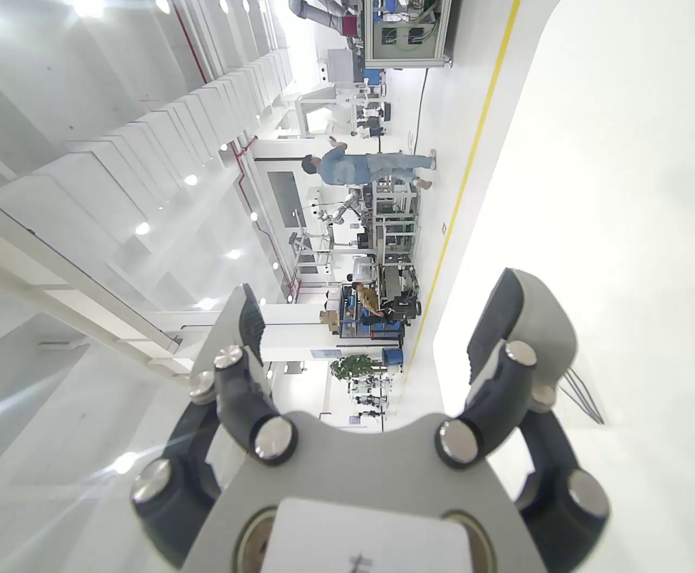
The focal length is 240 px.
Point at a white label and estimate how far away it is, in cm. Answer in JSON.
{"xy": [315, 536], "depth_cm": 4.5}
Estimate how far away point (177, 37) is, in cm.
385.9
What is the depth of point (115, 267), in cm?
318.5
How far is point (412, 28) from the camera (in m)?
2.458
